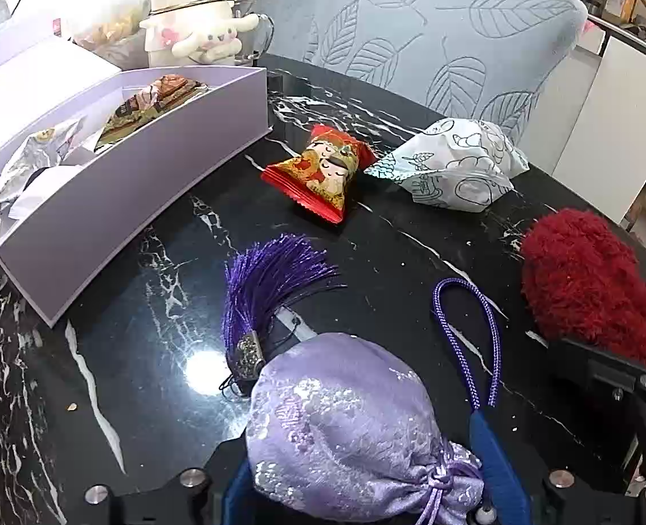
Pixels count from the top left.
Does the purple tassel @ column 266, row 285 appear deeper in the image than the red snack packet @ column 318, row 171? Nope
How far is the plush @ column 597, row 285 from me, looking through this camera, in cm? 10.9 centimeters
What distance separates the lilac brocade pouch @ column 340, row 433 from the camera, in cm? 8.1 centimeters
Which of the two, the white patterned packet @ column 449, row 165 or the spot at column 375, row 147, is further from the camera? The spot at column 375, row 147
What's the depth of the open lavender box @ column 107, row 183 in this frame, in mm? 161 millimeters
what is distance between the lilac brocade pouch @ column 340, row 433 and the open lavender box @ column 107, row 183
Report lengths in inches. 6.7 inches
